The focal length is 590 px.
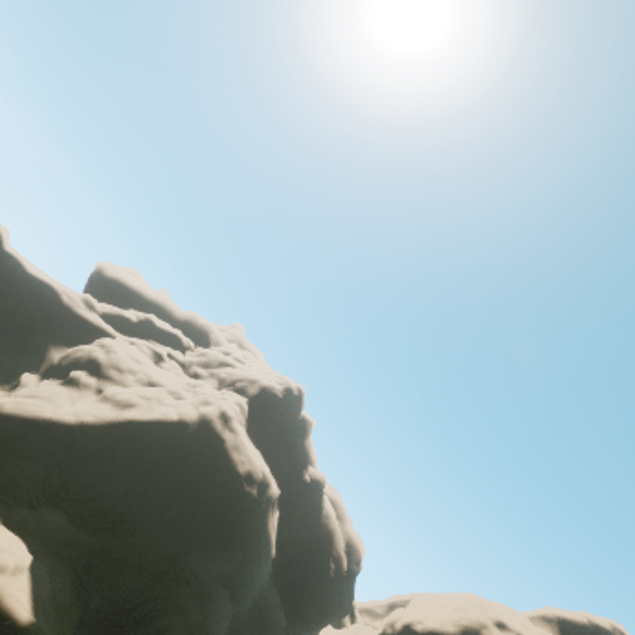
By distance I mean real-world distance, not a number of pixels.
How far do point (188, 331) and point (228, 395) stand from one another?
62.0 feet

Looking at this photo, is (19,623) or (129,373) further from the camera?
(129,373)

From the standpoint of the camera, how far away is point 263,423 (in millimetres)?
55343

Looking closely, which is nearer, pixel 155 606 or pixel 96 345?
pixel 155 606

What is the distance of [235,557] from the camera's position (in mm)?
43080

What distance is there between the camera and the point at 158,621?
3563 centimetres

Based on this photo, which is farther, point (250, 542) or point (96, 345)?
point (96, 345)

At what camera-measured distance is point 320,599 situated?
59.6 meters

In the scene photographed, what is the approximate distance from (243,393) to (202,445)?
1170 cm

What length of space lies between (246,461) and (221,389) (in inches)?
420

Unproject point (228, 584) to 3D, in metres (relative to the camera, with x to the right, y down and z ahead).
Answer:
(-7.27, 21.62, 44.78)

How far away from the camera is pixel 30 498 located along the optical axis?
33.5 m

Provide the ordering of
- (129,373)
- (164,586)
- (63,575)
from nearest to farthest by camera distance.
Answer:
(63,575)
(164,586)
(129,373)

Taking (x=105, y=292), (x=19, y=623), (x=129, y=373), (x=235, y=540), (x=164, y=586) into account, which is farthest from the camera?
(x=105, y=292)

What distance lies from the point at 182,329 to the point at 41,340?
19862 millimetres

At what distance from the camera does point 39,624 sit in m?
26.6

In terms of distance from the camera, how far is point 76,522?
36.1 meters

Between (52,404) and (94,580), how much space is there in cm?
1171

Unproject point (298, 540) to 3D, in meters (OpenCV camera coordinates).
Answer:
(-2.31, 24.94, 62.38)

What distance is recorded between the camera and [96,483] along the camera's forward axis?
38.3m

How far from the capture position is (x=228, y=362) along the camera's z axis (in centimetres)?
5967

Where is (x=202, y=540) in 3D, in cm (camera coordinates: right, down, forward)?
(-815, 1580, 3941)

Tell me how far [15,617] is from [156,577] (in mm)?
13770
